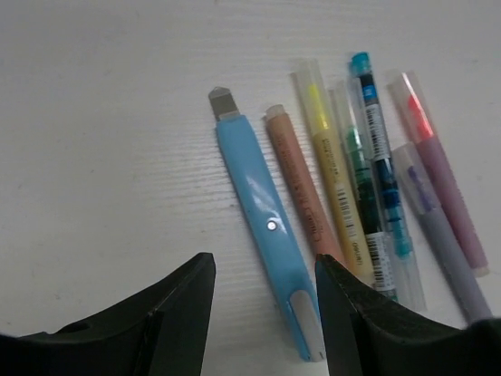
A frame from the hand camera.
Tell me how wide the light-blue pen is. (in meters) Leave out the unit.
0.018
Please tell me how long the light-blue pen is. (in meters) Leave out the unit.
0.145
At what distance from the camera does the light-blue pen appear? (in meters) Leave out the unit.
0.172
At what distance from the camera does the white table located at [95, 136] appear? (in meters) Leave out the unit.
0.168
